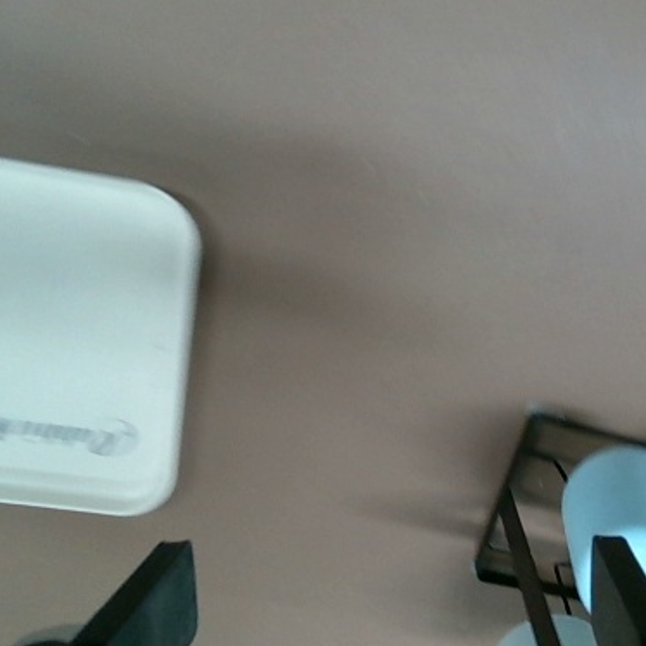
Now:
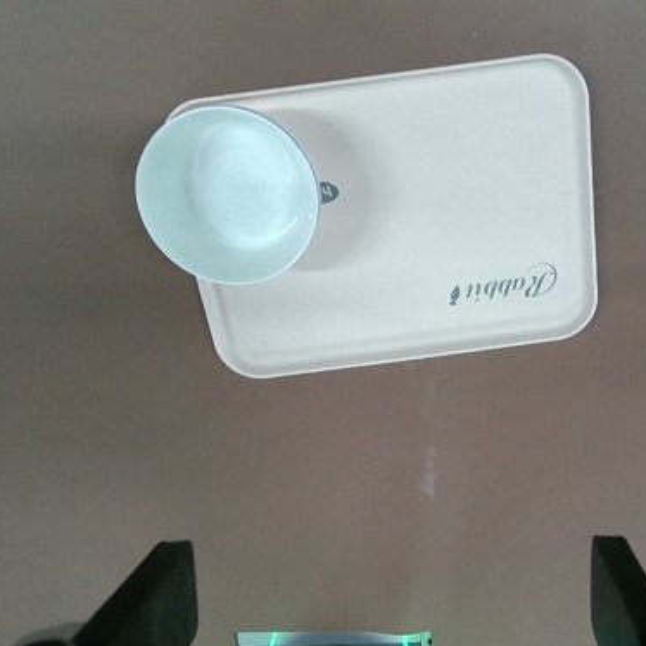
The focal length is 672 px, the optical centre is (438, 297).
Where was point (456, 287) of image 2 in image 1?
[4, 420]
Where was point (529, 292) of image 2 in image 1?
[97, 449]
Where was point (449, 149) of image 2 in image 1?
[23, 257]
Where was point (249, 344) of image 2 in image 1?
out of view
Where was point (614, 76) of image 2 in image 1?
[240, 234]
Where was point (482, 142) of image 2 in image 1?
[65, 261]
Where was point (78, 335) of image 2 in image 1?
out of view
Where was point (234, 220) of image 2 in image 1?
out of view
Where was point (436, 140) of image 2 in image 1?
[7, 242]
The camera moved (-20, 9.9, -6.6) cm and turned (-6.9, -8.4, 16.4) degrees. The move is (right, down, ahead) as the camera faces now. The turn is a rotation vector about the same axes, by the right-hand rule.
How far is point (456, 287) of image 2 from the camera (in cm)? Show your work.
In image 1: (4, 420)
Lens distortion: small
Without the rotation = (4, 420) rotated by (6.9, 8.4, -16.4) degrees = (174, 425)
Shift in x = 174 - 456 = -282 px
Pixels from centre = 174 - 438 = -264 px
Depth = (focal length · move right - pixels from centre · move ahead) / shift = (672 · (-20) - (-264) · (-6.6)) / (-282) = (-13440 - 1742.4) / (-282) = -15182.4 / (-282) = 53.8 cm
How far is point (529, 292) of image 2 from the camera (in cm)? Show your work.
In image 1: (97, 449)
Lens distortion: small
Without the rotation = (97, 449) rotated by (6.9, 8.4, -16.4) degrees = (259, 430)
Shift in x = 259 - 529 = -270 px
Pixels from centre = 259 - 438 = -179 px
Depth = (focal length · move right - pixels from centre · move ahead) / shift = (672 · (-20) - (-179) · (-6.6)) / (-270) = (-13440 - 1181.4) / (-270) = -14621.4 / (-270) = 54.2 cm
